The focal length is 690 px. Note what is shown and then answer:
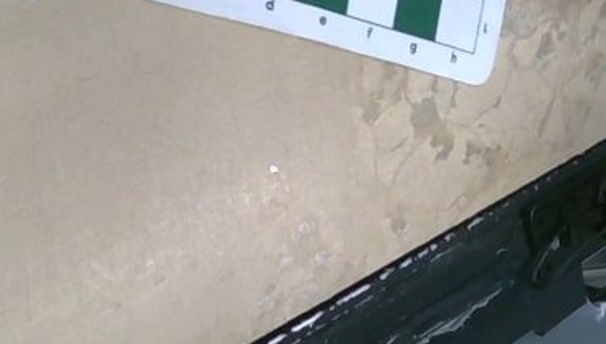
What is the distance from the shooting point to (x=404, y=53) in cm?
47.0

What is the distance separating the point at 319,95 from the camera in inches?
17.29

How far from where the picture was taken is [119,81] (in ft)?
1.22

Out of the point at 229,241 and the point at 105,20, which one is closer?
the point at 105,20

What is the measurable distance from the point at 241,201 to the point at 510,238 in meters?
0.23

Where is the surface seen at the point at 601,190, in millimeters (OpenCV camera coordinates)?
(243, 16, 573)

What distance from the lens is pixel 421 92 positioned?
1.584ft

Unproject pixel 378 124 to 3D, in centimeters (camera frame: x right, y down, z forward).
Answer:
(4.9, -3.0, 46.7)

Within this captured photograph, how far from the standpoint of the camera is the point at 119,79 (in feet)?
1.22

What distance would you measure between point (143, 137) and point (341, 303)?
175mm

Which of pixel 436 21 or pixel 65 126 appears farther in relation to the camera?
pixel 436 21

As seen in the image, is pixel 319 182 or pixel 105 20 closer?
pixel 105 20

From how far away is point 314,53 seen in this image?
43.4 centimetres

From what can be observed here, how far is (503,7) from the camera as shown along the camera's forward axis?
0.51 m

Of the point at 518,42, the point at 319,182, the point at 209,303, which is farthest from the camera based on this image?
the point at 518,42

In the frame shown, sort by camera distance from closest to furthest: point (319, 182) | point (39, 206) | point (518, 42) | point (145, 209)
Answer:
point (39, 206) → point (145, 209) → point (319, 182) → point (518, 42)

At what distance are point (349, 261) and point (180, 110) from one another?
156 mm

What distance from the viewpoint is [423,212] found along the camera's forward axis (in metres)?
0.50

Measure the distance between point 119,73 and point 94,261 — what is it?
0.10m

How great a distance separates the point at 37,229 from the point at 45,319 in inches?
1.94

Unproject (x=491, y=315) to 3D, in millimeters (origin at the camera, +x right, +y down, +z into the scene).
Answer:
(145, 112, 531)

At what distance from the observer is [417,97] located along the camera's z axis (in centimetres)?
48.1

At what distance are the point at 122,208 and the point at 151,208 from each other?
1.7 cm
